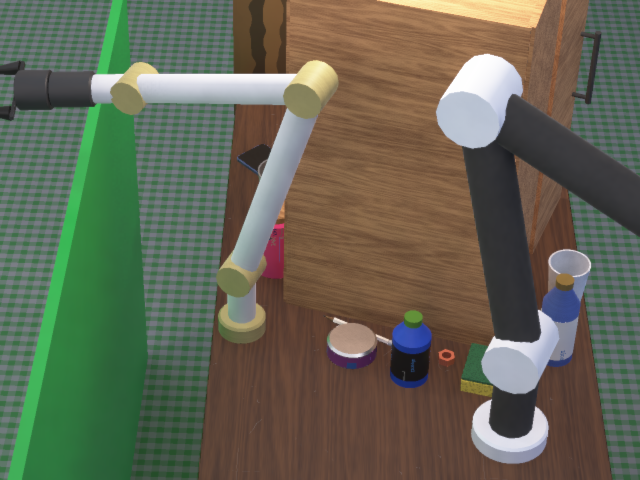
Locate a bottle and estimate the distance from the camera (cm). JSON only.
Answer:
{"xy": [563, 316], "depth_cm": 275.1}

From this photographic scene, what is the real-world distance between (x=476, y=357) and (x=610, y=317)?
144.7cm

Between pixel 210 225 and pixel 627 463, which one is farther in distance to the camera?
pixel 210 225

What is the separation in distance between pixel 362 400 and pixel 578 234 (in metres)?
1.789

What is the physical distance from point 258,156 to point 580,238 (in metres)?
1.412

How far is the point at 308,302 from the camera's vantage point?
2914mm

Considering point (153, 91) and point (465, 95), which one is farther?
point (153, 91)

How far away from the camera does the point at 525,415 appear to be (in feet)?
8.591

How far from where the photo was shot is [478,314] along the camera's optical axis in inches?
110.72

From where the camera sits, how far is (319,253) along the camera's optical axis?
2.836 meters

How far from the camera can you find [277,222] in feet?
9.502

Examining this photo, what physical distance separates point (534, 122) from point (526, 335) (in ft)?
1.234

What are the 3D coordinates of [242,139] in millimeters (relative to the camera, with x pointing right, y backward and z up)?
(-153, -3303, 199)

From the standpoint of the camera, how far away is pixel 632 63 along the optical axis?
5.044 m

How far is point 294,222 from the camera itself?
281.0 centimetres

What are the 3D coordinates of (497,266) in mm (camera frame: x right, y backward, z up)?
(260, -2444, -39)

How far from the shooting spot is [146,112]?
4.792 m

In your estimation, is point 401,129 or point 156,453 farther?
point 156,453
